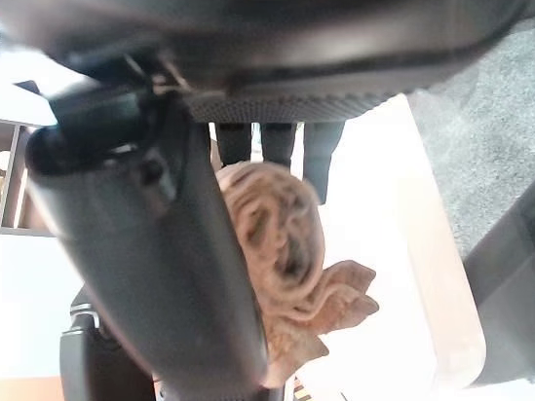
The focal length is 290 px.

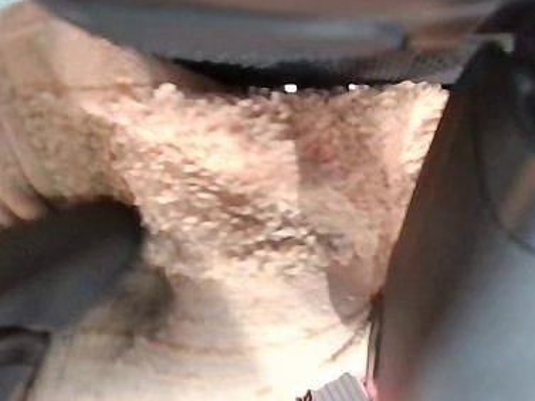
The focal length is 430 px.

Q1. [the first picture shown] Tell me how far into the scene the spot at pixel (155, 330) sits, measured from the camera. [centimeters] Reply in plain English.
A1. The spot at pixel (155, 330) sits about 7.8 cm away.

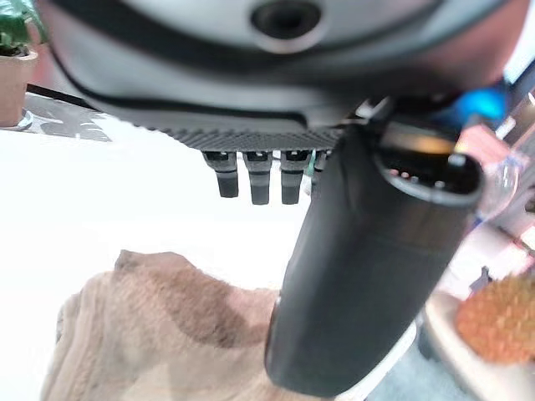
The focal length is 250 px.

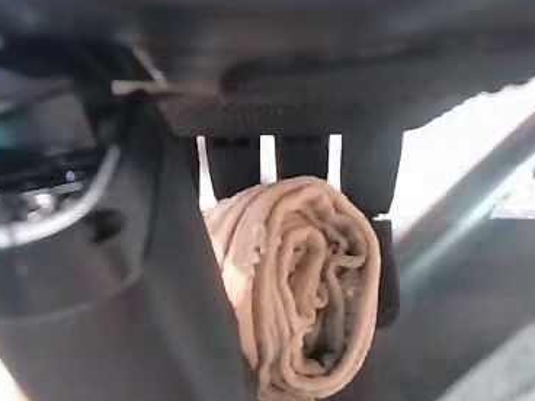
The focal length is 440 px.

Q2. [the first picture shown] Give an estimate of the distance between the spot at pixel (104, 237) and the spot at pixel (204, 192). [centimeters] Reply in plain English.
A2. 2.4 cm or so.

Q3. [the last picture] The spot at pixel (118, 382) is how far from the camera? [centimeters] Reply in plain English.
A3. Depth: 6.7 cm.

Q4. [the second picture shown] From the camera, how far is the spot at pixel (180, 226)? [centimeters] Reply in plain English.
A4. Maybe 9.8 cm.

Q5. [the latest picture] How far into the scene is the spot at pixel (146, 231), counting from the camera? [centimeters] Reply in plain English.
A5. Close to 6.3 cm.

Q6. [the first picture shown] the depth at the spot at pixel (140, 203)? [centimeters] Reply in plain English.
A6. The spot at pixel (140, 203) sits about 6.1 cm away.

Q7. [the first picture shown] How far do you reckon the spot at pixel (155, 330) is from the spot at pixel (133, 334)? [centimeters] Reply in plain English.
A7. Looks like 0.6 cm.

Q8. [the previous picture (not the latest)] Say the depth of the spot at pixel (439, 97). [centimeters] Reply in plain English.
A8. It's about 5.3 cm away.

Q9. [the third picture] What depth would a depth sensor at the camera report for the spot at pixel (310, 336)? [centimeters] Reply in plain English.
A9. Its depth is about 8.3 cm.

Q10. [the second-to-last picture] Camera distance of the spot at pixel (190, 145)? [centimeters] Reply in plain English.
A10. 8.1 cm from the camera.

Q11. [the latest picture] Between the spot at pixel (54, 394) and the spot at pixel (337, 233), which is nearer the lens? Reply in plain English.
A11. The spot at pixel (54, 394), I think.

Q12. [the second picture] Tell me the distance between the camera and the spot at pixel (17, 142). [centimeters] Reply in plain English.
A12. It's 11.2 cm away.

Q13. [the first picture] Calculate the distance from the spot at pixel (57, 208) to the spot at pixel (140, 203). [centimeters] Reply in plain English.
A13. Roughly 1.6 cm in a straight line.

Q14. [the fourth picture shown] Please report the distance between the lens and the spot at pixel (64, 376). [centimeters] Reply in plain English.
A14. I'd say 6.5 cm.

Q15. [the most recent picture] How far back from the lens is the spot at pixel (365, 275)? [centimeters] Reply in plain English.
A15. 10.4 cm or so.

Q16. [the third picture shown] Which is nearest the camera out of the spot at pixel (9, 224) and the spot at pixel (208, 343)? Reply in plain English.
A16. The spot at pixel (208, 343) sits closer.

